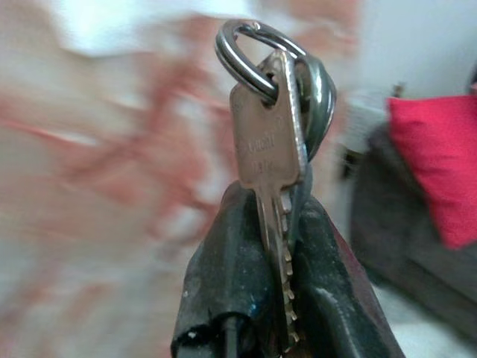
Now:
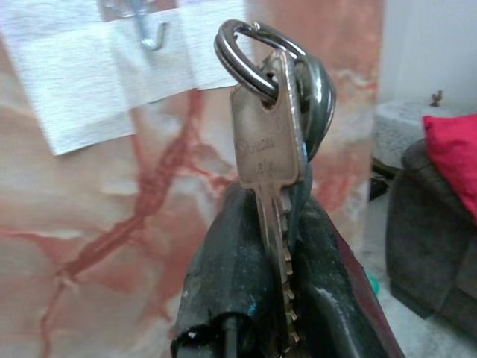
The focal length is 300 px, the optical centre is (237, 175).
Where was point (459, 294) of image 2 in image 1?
[410, 264]
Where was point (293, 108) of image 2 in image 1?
moved
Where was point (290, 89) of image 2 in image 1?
moved
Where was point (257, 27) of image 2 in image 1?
on the gripper
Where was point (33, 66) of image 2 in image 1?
out of view
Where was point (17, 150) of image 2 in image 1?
out of view
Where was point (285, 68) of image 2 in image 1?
moved
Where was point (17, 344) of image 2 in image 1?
out of view
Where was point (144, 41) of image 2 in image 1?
out of view
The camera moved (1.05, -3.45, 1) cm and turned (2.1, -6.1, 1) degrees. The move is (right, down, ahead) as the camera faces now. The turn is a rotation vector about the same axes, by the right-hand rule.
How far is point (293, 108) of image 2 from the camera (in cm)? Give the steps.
Match in image 1: it moved, so can't triangulate
Depth ≈ 6.2 cm
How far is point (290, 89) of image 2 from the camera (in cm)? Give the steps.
Match in image 1: it moved, so can't triangulate
Depth ≈ 6.3 cm
